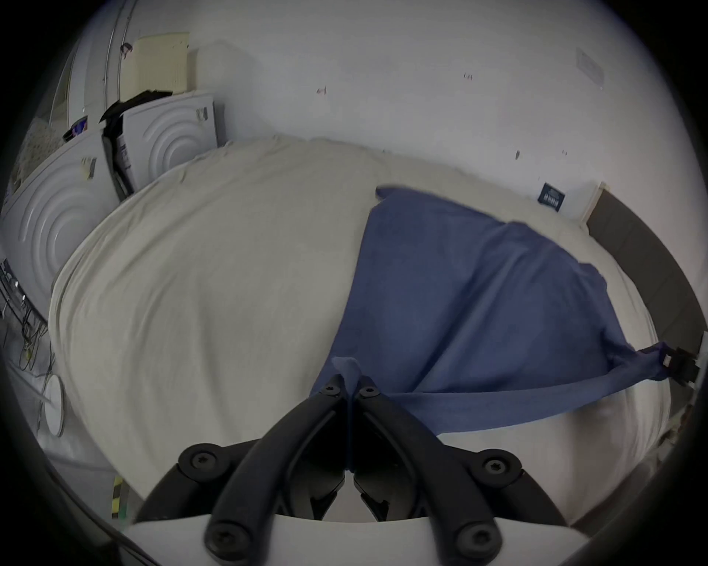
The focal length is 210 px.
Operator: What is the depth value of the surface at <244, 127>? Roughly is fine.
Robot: Looking through the camera, the surface at <244, 127> is about 68 cm away.
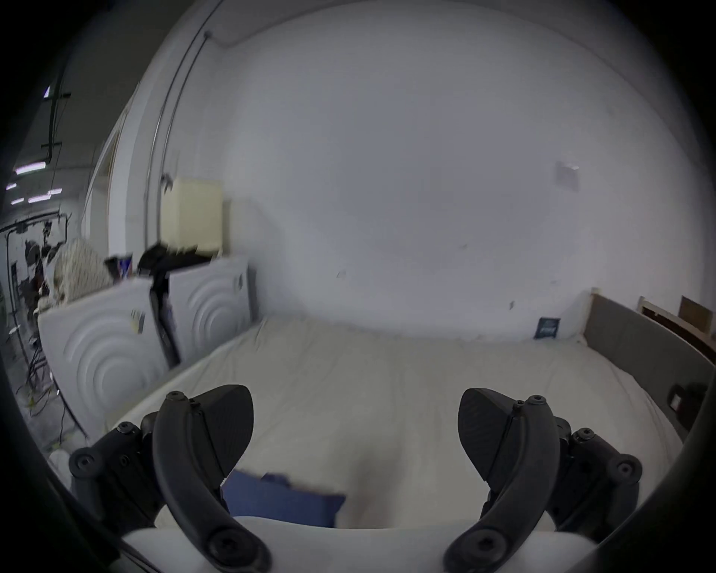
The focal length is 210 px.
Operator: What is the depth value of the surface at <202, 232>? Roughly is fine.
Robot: Looking through the camera, the surface at <202, 232> is about 94 cm away.
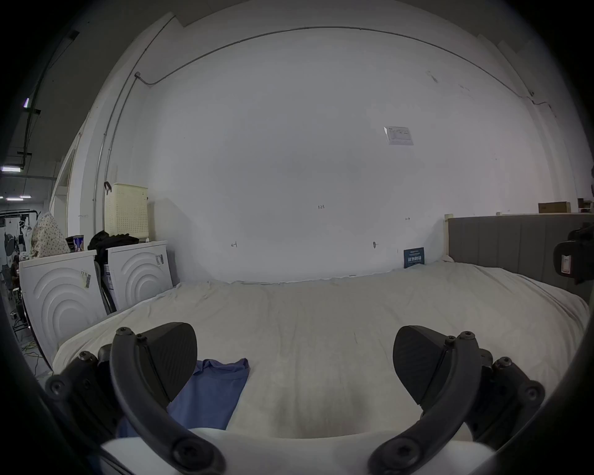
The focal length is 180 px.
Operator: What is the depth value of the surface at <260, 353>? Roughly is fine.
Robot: Looking through the camera, the surface at <260, 353> is about 42 cm away.
